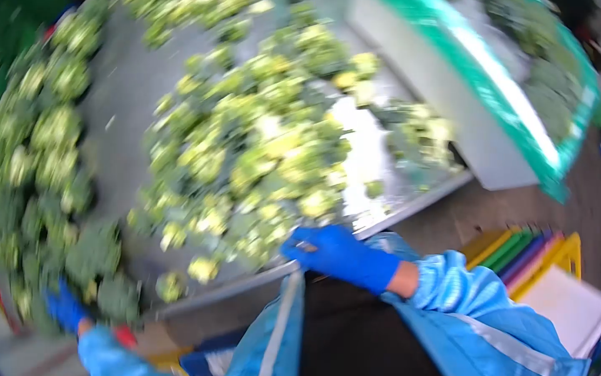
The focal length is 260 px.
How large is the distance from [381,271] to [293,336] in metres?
0.143

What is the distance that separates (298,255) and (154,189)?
1.166 ft

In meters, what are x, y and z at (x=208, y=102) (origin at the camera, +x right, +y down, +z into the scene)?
(-0.190, -0.168, 0.476)

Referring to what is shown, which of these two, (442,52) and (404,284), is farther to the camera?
(442,52)

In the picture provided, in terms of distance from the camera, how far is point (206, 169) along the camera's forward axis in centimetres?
46.2

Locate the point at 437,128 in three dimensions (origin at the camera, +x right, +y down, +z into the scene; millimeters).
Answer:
(288, -121, 472)

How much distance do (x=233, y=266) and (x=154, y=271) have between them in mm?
233

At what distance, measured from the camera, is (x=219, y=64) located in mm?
509

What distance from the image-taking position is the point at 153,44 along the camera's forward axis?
518mm

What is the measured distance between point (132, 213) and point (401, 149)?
606mm

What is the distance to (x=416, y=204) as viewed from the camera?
49.2 cm

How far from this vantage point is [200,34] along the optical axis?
54.0cm

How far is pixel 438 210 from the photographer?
1353 millimetres

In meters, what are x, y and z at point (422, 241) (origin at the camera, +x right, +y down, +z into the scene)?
(0.798, 0.371, 1.541)

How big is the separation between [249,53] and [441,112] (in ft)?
1.508

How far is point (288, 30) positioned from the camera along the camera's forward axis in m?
0.516

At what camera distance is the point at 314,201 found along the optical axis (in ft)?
1.515

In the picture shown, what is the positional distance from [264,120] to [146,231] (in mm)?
374

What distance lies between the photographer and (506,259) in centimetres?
81.9
